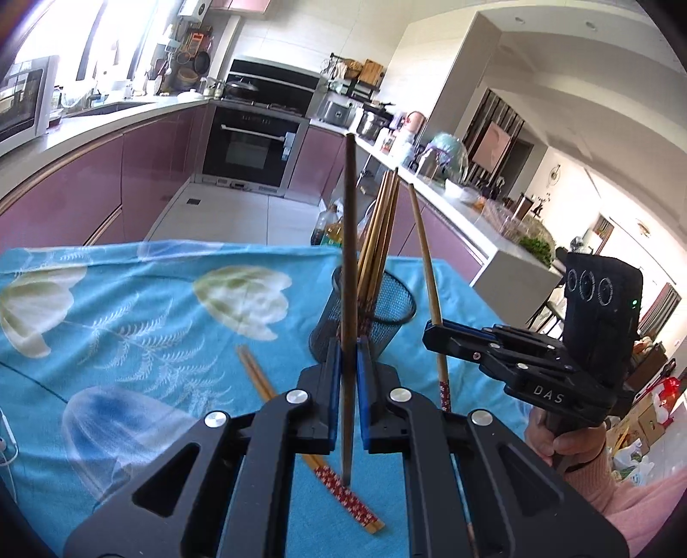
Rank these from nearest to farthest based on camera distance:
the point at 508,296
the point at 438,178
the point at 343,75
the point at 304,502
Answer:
1. the point at 304,502
2. the point at 508,296
3. the point at 438,178
4. the point at 343,75

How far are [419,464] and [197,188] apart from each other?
2482 mm

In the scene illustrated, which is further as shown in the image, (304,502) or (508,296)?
(508,296)

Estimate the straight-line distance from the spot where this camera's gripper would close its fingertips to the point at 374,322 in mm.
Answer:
101

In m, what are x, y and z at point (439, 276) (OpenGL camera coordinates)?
(0.208, 0.002, -0.564)

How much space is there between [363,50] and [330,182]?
159.1 centimetres

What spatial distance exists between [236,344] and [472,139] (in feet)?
12.87

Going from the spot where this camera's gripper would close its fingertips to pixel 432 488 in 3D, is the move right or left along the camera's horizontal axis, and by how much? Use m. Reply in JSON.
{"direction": "right", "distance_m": 0.020}

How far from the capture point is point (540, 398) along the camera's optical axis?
0.11 metres

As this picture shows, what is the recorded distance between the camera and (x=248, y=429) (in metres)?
0.07

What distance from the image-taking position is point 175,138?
126.1 centimetres

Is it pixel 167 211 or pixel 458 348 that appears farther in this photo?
pixel 167 211

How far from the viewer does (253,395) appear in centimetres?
22.0

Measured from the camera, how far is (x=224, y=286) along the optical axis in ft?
1.02

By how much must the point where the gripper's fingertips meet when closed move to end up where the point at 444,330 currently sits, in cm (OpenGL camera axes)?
(6.7, -0.1, -3.8)

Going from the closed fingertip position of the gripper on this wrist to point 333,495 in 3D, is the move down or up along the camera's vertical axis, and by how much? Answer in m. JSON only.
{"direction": "down", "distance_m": 0.151}

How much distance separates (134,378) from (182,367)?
5.3 centimetres

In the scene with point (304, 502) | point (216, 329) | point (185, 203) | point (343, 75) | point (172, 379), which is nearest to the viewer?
point (304, 502)

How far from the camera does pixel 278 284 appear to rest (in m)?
0.35

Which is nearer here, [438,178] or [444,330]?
[444,330]

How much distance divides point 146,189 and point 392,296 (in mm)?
1409

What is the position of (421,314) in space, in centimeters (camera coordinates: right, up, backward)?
(12.5, -6.1, -42.4)

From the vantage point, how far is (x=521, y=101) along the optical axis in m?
2.40

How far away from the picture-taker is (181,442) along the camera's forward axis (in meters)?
0.05

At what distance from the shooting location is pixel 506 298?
2.778 ft

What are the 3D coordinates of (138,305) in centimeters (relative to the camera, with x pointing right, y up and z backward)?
(-23.3, -3.2, -22.7)

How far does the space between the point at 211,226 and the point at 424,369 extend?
1.74 meters
